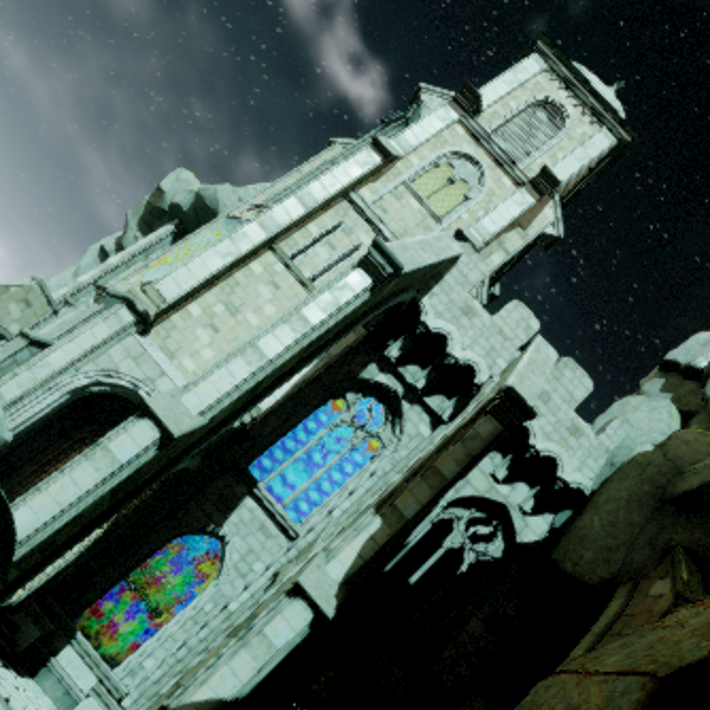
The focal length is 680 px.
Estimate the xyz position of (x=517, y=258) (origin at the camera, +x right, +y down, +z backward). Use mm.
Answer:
(5999, -3507, -28569)

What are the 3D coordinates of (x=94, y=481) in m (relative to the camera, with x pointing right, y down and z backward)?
(-4.52, 2.15, -11.05)

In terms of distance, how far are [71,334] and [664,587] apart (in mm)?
15960

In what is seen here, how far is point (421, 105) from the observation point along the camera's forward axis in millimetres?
27911

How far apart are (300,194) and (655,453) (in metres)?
13.0

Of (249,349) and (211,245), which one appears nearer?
(249,349)

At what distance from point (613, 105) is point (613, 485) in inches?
773

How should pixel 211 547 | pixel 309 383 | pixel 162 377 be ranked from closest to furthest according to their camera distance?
1. pixel 162 377
2. pixel 309 383
3. pixel 211 547

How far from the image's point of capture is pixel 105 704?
14109 mm

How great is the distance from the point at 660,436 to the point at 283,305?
39.0 feet

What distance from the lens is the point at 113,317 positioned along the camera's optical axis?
1834cm

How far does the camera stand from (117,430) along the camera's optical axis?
1176cm

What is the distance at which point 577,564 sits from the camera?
18185 millimetres

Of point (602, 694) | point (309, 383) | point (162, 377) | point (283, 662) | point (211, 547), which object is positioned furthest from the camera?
point (211, 547)

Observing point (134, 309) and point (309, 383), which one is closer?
point (134, 309)

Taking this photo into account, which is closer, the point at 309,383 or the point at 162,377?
the point at 162,377

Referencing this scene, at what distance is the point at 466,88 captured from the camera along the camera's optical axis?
26.9m

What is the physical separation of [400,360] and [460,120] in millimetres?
10263

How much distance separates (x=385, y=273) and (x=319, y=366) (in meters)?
5.49

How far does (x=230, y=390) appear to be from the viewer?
13.2m

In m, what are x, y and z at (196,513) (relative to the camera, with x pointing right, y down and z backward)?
(-4.30, 4.24, -17.48)

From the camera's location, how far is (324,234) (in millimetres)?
23015

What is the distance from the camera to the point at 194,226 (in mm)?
28274
